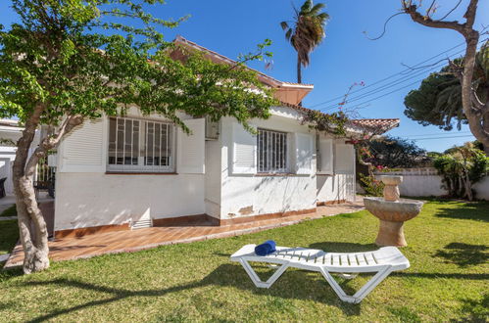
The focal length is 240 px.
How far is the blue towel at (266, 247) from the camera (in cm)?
335.4
